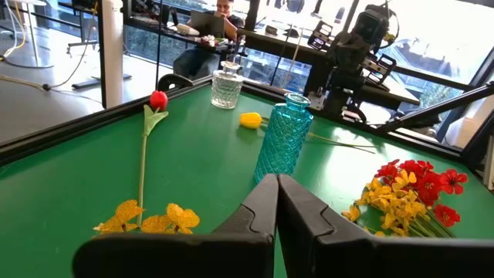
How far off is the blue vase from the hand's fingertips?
22.7 cm
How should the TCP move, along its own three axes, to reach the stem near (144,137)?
left 18.4 cm, then down 8.0 cm, then forward 29.1 cm
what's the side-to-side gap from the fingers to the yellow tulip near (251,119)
left 0.8 cm
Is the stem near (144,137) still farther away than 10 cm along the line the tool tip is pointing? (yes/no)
yes
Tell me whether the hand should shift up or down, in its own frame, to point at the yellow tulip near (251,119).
down
